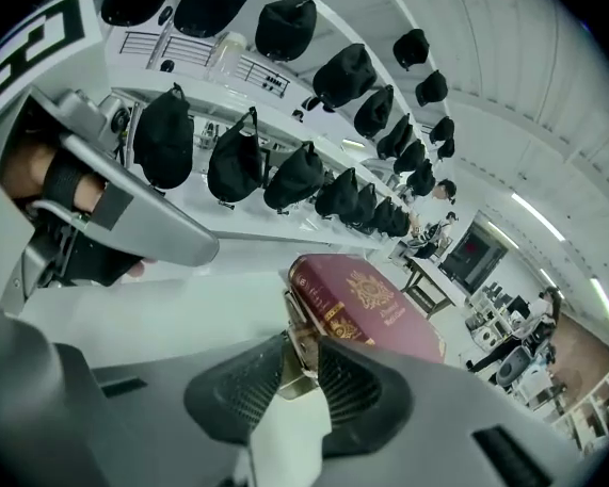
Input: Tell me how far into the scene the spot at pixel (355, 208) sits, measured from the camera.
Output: About 76.9 cm.
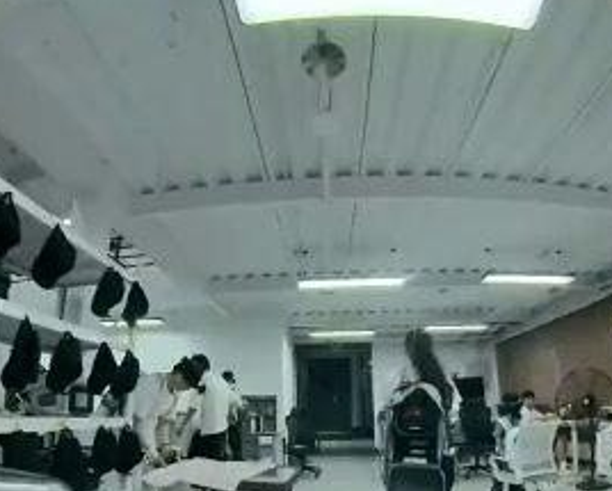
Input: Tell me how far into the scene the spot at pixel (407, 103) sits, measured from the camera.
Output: About 223.2 cm.
